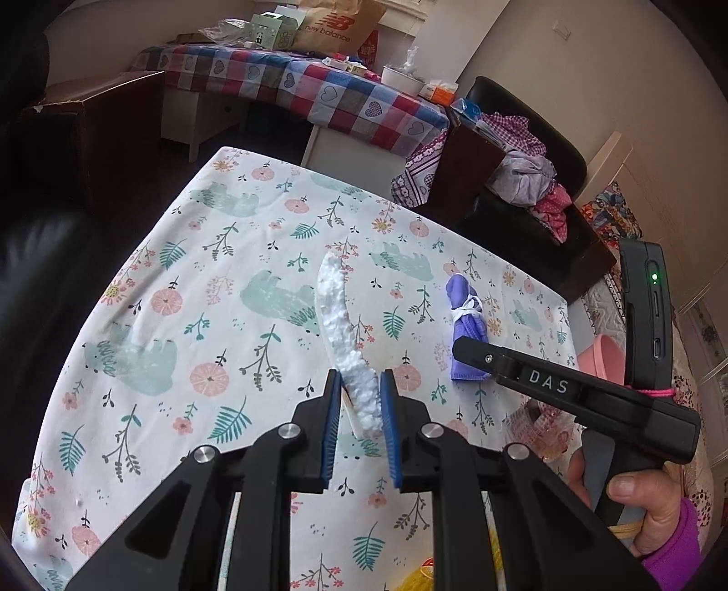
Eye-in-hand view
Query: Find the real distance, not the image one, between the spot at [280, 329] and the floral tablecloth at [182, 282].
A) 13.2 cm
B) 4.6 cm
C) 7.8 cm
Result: C
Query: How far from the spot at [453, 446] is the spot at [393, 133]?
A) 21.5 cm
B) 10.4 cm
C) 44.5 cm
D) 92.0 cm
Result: D
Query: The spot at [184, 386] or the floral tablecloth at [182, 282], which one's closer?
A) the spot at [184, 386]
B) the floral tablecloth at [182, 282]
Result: A
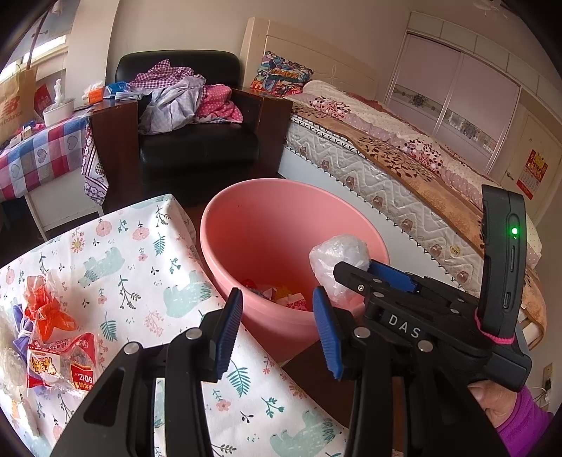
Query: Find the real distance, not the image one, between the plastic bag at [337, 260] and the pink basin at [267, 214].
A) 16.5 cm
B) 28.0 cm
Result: A
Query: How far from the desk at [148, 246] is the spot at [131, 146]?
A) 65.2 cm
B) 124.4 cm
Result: A
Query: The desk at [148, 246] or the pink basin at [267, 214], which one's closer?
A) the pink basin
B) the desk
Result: B
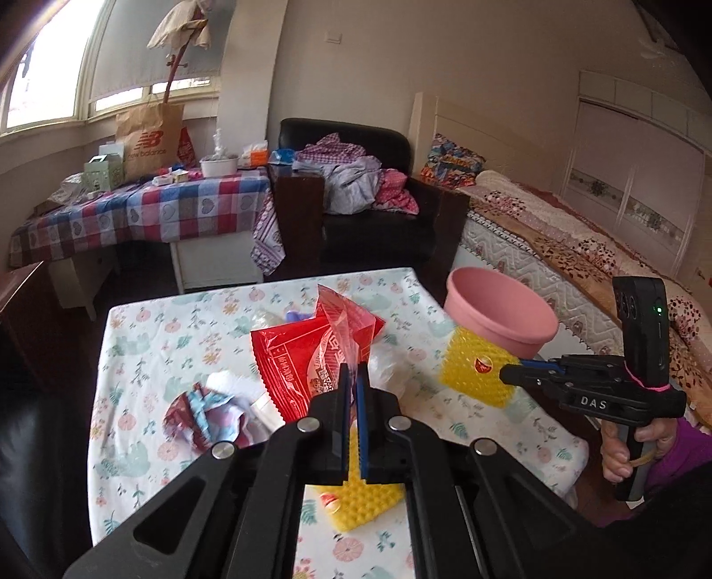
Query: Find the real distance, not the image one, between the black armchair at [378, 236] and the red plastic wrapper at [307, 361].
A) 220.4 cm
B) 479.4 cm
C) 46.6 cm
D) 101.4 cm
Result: D
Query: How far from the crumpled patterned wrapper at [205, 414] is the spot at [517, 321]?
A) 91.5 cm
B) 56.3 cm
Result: B
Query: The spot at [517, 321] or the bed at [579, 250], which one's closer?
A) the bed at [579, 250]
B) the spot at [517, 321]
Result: B
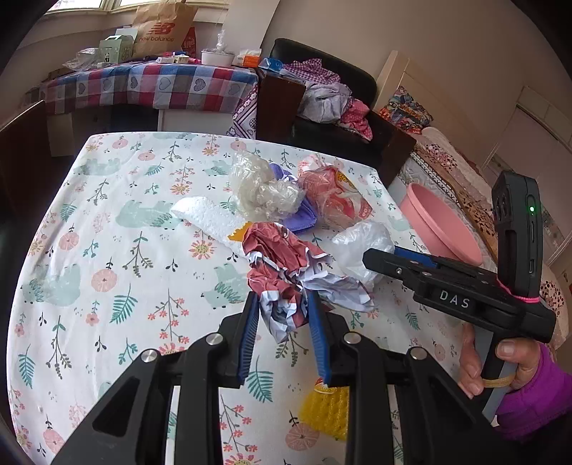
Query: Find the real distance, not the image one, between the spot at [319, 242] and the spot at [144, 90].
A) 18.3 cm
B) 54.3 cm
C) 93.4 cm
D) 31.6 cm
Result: C
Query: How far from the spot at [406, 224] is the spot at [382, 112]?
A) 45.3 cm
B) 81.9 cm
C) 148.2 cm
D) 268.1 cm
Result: C
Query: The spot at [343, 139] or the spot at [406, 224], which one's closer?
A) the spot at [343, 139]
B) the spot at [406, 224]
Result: B
